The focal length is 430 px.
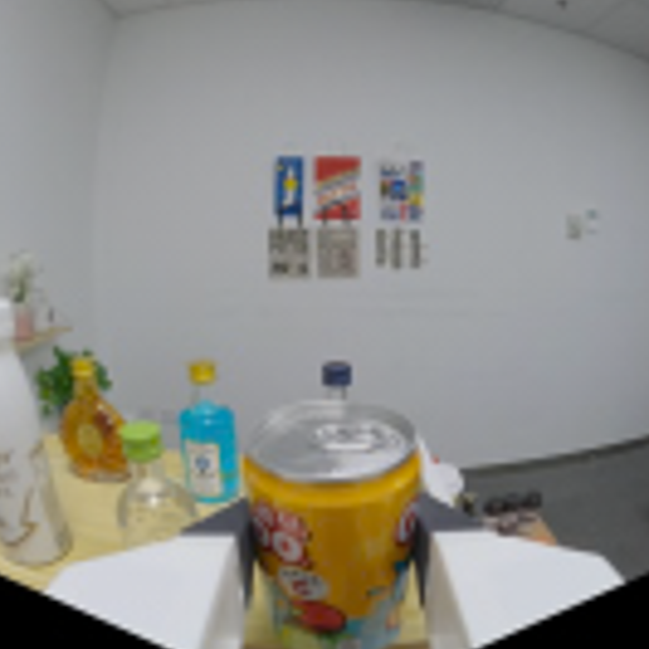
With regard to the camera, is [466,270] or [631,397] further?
[631,397]

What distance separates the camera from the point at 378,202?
6.260 feet

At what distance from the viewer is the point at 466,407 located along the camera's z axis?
209.6 cm

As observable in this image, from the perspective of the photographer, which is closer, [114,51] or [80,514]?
[80,514]

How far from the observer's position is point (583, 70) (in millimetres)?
1779

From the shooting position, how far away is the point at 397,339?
79.55 inches

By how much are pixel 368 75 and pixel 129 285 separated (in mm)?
1563

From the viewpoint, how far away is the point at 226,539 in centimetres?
9.6

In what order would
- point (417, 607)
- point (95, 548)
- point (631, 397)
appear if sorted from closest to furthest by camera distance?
point (417, 607) < point (95, 548) < point (631, 397)

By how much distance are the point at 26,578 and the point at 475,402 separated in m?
2.171

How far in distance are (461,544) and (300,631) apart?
6.7 centimetres

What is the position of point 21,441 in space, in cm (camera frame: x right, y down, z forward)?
(-15.0, 6.2, 16.7)

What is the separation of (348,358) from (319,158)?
0.955 meters

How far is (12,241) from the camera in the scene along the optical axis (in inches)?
49.99

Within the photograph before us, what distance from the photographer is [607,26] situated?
5.027 ft

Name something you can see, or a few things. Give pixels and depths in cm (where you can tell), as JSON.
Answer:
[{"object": "orange-yellow bottle", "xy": [90, 431], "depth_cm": 27.1}, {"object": "blue bottle", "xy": [212, 441], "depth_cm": 26.1}, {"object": "large white bottle", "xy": [2, 431], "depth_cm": 15.7}, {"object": "clear glass", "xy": [148, 505]}]

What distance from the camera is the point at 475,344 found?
2.036m

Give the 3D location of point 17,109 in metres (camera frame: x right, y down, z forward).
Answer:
(-1.176, -0.787, 1.139)
